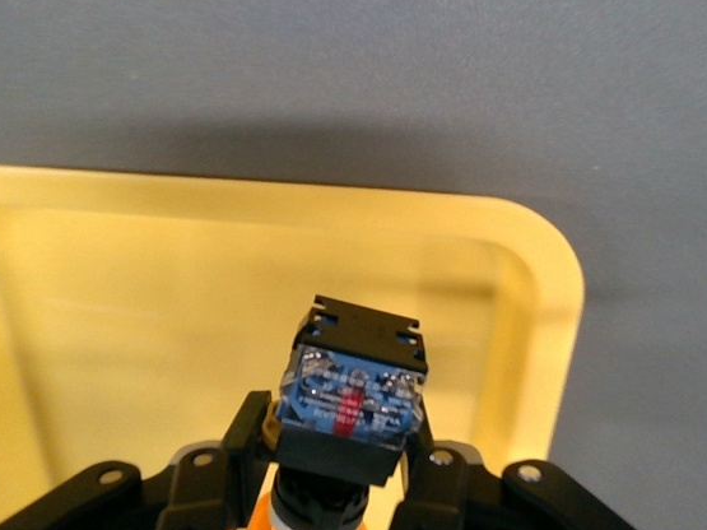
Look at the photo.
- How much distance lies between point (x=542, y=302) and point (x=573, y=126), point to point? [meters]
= 0.063
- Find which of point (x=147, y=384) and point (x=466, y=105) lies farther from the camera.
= point (x=147, y=384)
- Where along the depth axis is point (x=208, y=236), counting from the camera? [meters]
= 0.200
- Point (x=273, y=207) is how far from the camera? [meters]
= 0.165
